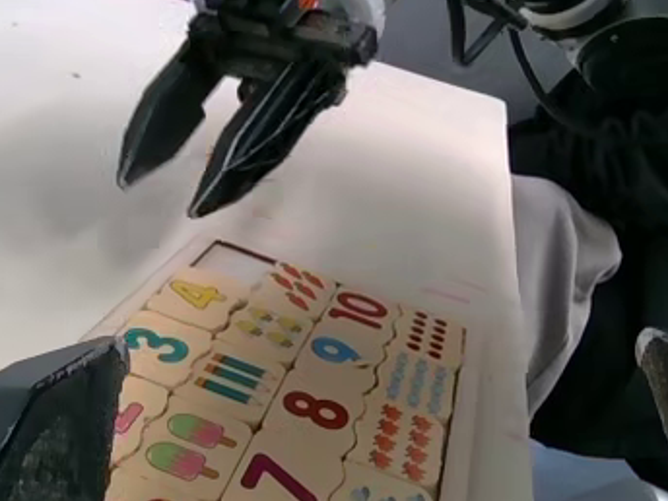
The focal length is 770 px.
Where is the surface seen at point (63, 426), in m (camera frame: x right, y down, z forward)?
(-0.028, 0.018, 0.078)

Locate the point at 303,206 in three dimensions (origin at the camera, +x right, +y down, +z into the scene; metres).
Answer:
(-0.016, -0.022, 0.395)

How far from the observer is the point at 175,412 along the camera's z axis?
0.218 metres

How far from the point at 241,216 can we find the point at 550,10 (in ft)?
0.608

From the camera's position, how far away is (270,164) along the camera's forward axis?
0.282 m

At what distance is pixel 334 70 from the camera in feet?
0.952

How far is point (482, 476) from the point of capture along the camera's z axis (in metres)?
0.238

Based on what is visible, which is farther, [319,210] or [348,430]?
[319,210]

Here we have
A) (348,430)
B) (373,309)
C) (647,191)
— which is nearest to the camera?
(348,430)

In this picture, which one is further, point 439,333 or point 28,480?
point 439,333

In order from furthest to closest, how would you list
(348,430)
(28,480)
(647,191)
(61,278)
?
1. (647,191)
2. (61,278)
3. (348,430)
4. (28,480)

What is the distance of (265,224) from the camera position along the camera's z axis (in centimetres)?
36.3

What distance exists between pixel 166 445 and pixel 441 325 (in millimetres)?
143

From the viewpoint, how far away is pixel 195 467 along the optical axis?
20.0 cm

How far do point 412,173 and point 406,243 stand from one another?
11.1 centimetres

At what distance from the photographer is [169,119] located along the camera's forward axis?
0.951ft

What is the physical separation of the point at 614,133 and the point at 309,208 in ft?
2.226

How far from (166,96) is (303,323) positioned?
100 mm

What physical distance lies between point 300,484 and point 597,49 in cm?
29.9

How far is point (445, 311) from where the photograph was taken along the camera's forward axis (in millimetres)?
336

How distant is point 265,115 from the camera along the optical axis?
0.276 metres

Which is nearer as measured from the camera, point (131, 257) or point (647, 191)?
point (131, 257)

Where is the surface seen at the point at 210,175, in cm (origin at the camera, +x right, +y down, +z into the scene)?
(-4.3, -2.6, 26.8)
